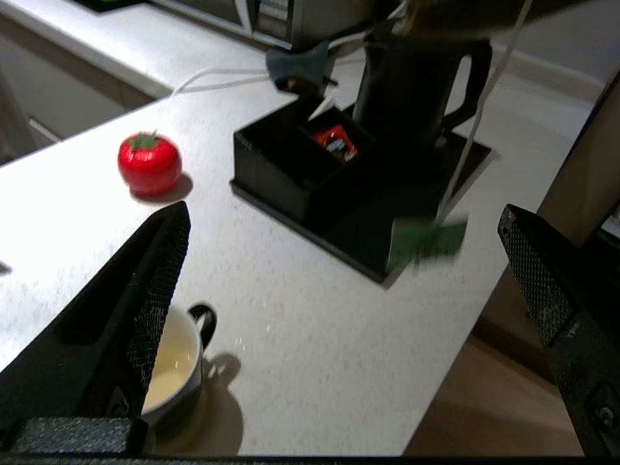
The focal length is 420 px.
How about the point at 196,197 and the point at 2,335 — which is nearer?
the point at 2,335

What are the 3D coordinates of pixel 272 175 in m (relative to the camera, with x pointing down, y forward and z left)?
(-0.066, 0.497, 0.044)

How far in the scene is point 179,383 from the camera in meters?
0.287

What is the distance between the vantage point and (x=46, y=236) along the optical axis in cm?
48.2

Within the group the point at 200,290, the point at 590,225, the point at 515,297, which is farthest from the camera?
the point at 515,297

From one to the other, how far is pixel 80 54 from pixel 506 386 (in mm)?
1442

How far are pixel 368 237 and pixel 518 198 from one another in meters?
0.258

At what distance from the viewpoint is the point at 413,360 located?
16.60 inches

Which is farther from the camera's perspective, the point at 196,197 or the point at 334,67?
the point at 334,67

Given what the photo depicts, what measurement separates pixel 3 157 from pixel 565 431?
2.235m

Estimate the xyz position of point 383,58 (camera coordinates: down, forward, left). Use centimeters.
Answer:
(-21.3, 51.6, -9.1)

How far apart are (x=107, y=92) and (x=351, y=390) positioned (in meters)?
0.854

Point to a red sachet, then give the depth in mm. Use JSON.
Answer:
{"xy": [337, 143], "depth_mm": 580}

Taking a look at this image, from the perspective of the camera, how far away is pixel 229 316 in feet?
1.436

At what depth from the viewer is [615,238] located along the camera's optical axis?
1559 mm

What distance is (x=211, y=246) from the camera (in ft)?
1.636

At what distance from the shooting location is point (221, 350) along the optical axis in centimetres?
41.1

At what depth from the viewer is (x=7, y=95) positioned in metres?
1.346

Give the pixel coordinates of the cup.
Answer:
(174,361)
